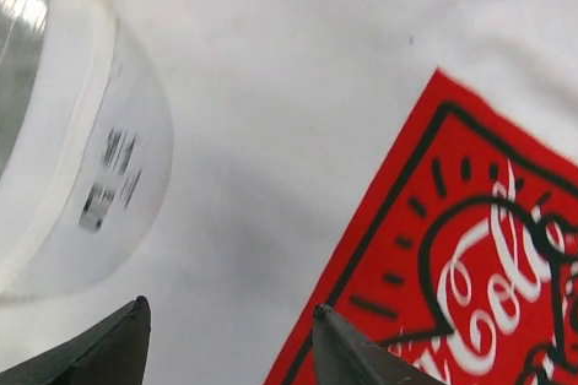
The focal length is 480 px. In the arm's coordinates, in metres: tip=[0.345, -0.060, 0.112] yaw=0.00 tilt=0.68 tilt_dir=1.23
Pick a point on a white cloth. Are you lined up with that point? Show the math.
White cloth: pixel (295, 64)
Going straight down, the gripper lands at: (187, 246)
Error right in the picture ≈ 0.053 m
Error up in the picture ≈ 0.088 m
Picture right, in the arm's axes = (cos(yaw), sin(yaw)) = (cos(0.00), sin(0.00)) = (1.000, 0.000)
Picture up, in the arm's axes = (-sin(yaw), cos(yaw)) = (0.000, 1.000)
Move = error right × picture right + error up × picture up = 0.053 × (1.000, 0.000) + 0.088 × (0.000, 1.000) = (0.053, 0.088) m
Goal = tip + move = (0.345, -0.060) + (0.053, 0.088) = (0.398, 0.028) m
Length of the move = √(0.053² + 0.088²) = 0.103 m
Lined up (within 0.02 m)? 0.103 ≥ 0.02, so no
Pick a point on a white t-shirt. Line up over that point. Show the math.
White t-shirt: pixel (404, 137)
Going straight down, the gripper lands at: (187, 246)
Error right in the picture ≈ 0.115 m
Error up in the picture ≈ 0.054 m
Picture right, in the arm's axes = (cos(yaw), sin(yaw)) = (cos(0.00), sin(0.00)) = (1.000, 0.000)
Picture up, in the arm's axes = (-sin(yaw), cos(yaw)) = (0.000, 1.000)
Move = error right × picture right + error up × picture up = 0.115 × (1.000, 0.000) + 0.054 × (0.000, 1.000) = (0.115, 0.054) m
Goal = tip + move = (0.345, -0.060) + (0.115, 0.054) = (0.460, -0.006) m
Length of the move = √(0.115² + 0.054²) = 0.127 m
Lined up already (within 0.02 m)? 0.127 ≥ 0.02, so no
